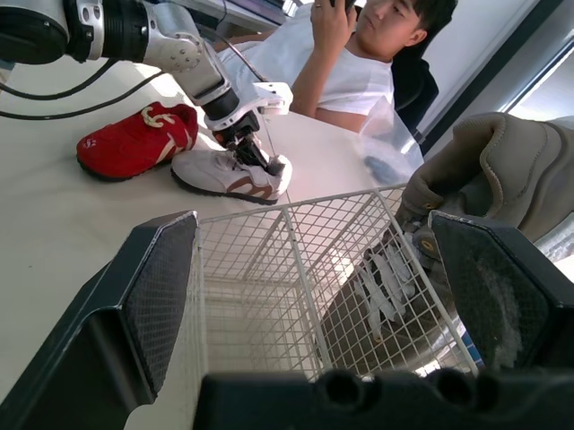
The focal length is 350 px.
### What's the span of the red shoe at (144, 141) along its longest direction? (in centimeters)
It's 15.6 centimeters long.

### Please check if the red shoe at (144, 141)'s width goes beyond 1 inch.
yes

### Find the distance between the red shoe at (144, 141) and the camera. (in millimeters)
409 millimeters from the camera.

